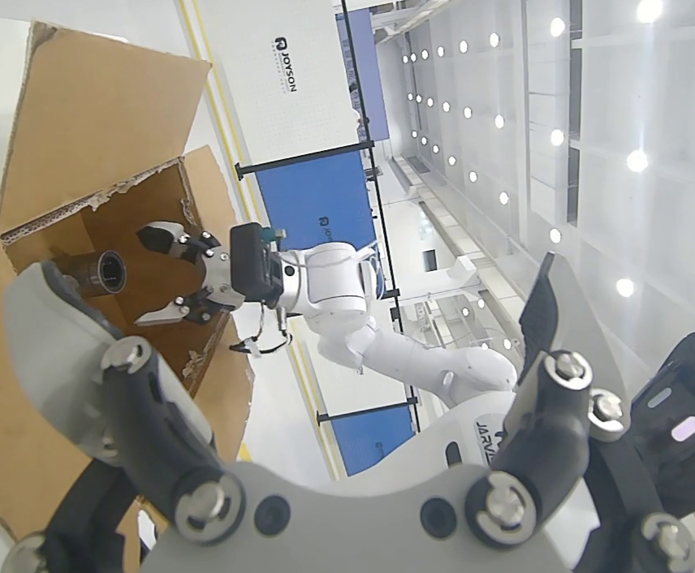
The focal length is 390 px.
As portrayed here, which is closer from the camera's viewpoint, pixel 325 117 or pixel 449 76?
pixel 325 117

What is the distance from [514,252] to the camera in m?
7.62

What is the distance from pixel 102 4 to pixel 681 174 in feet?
19.05

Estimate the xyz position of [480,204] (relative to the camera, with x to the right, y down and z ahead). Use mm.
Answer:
(2897, -1769, 8262)

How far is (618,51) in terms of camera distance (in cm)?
448.7

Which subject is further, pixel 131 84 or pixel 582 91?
pixel 582 91

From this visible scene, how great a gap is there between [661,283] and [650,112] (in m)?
2.24

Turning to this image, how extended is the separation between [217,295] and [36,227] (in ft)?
0.71

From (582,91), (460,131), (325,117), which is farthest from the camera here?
(460,131)

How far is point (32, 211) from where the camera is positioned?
226 millimetres

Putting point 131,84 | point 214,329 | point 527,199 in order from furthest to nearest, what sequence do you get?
1. point 527,199
2. point 214,329
3. point 131,84

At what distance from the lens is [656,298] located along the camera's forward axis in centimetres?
509.7

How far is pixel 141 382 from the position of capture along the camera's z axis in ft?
0.27

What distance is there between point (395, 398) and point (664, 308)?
395.6 cm

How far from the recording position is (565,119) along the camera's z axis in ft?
18.40

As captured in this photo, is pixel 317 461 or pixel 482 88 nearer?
pixel 317 461

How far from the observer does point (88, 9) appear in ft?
4.77

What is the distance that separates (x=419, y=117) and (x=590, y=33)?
153.38 inches

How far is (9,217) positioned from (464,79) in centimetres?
864.3

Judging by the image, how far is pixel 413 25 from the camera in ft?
24.77

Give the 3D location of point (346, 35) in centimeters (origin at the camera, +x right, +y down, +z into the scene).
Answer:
(-1.3, -194.1, 279.5)

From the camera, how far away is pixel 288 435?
3.62 metres

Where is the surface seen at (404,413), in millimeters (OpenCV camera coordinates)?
(591, 1302, 4143)
